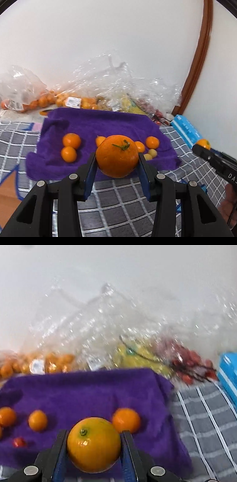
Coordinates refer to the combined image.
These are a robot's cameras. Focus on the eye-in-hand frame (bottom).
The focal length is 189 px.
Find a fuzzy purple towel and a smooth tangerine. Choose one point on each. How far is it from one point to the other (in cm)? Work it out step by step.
Fuzzy purple towel: pixel (85, 396), depth: about 37.2 cm
Smooth tangerine: pixel (94, 445), depth: about 9.5 cm
Gap in the image plane: about 2.1 cm
Depth gap = 37.2 - 9.5 = 27.7 cm
Total distance = sqrt(gap in the image plane^2 + depth gap^2) = sqrt(2.1^2 + 27.7^2) = 27.8 cm
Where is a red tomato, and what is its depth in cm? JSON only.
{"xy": [19, 442], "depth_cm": 26.6}
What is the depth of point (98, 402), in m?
0.348
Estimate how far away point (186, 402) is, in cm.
30.4
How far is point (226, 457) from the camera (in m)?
0.195
